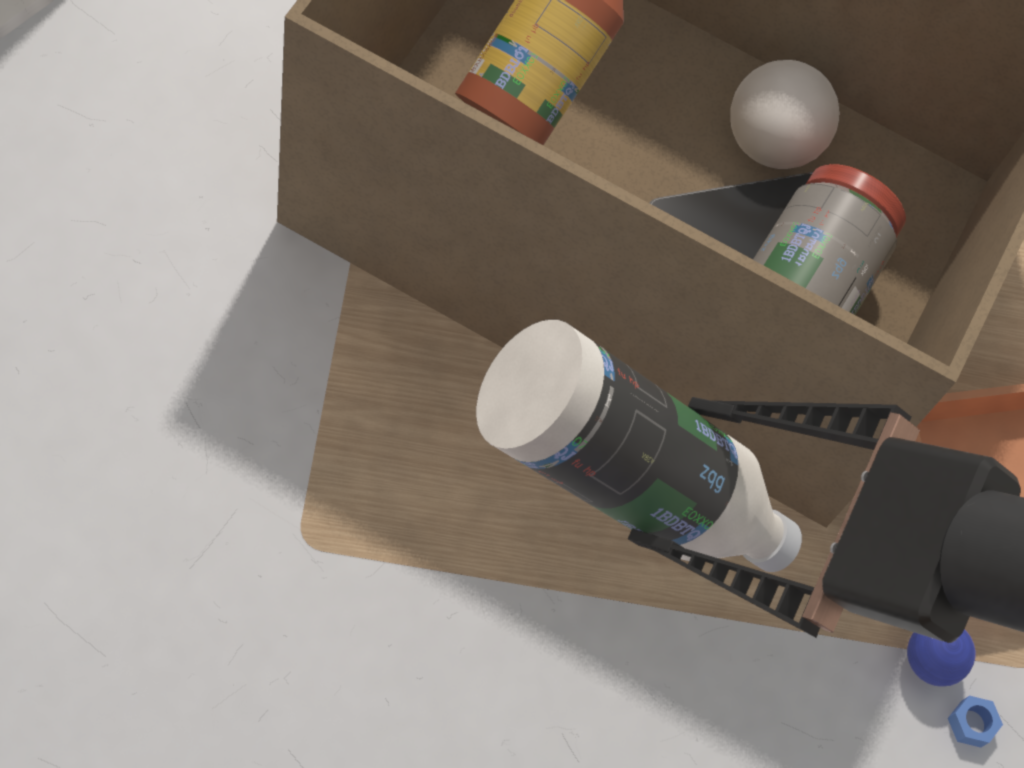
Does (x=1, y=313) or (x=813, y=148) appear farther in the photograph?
(x=813, y=148)

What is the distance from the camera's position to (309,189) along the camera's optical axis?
1071mm

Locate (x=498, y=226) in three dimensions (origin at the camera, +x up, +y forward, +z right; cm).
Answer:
(9.0, 99.5, -0.8)

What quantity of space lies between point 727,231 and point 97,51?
1.427 feet

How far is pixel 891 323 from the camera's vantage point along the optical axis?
1157 millimetres

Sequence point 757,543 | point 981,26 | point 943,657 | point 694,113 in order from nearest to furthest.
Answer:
point 757,543
point 943,657
point 981,26
point 694,113

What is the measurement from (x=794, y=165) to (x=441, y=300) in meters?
0.258

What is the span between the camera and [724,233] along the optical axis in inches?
45.61

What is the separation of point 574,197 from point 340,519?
0.837 feet

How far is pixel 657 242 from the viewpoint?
3.042ft

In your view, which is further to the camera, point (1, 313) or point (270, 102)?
point (270, 102)

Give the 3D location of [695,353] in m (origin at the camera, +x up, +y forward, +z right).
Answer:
(0.017, 1.000, 0.105)

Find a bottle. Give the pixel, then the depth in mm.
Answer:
(629,447), 804 mm

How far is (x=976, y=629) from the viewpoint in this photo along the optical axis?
107.8cm

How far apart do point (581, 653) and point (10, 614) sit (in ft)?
1.085

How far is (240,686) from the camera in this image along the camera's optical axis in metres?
1.000

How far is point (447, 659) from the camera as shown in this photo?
1.024 metres

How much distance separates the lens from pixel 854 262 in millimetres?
1078
